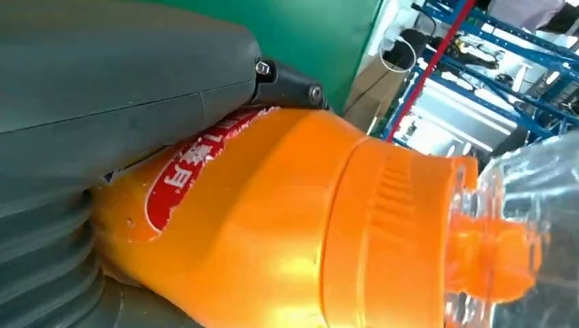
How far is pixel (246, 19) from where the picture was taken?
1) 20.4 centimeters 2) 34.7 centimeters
2) 34.7 centimeters

